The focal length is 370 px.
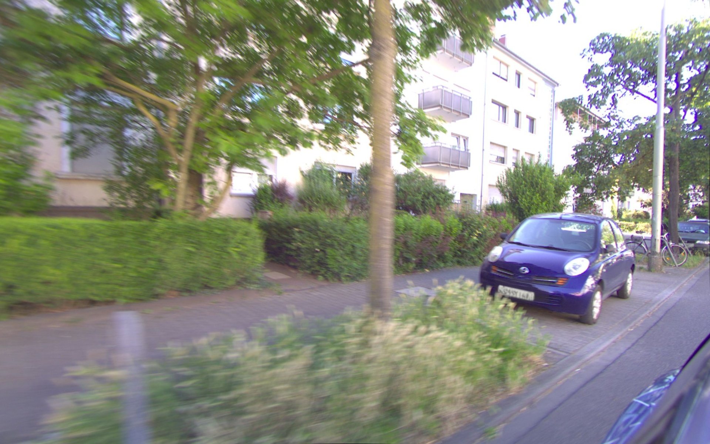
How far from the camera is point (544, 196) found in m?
12.5

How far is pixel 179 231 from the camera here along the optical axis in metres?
4.91

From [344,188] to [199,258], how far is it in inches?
347

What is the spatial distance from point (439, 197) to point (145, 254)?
10.9m

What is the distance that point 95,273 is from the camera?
14.8ft

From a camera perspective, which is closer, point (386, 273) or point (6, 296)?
point (6, 296)

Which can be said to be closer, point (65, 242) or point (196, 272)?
point (65, 242)

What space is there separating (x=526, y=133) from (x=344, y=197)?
63.0ft

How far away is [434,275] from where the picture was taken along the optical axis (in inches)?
313

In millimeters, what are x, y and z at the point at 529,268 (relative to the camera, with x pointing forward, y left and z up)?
(5344, -2610, -710)

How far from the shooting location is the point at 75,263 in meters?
4.23

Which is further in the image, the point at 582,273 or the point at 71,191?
the point at 71,191

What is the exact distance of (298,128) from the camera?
5.08m

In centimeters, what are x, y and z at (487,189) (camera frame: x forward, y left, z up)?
(2408, -902, 177)

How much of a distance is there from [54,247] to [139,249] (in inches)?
33.3

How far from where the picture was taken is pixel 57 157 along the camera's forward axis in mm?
9491

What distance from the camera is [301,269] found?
703 centimetres

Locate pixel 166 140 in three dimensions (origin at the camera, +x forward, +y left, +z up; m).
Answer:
(6.54, 3.28, 1.33)

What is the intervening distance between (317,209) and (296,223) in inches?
193

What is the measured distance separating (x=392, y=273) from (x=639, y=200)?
66766 mm

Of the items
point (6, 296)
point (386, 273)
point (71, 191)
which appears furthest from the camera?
point (71, 191)

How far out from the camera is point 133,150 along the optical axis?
6.94 meters

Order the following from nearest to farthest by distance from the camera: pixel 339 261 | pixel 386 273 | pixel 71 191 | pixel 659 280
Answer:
pixel 339 261, pixel 386 273, pixel 659 280, pixel 71 191
